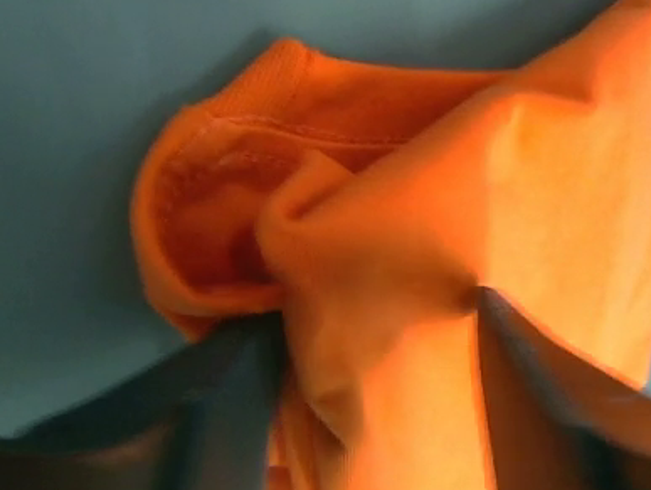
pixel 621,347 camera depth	0.236 m
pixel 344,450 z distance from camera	0.138 m
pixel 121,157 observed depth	0.116 m
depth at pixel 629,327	0.238 m
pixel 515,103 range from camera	0.138 m
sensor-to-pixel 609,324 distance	0.213 m
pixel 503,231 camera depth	0.149 m
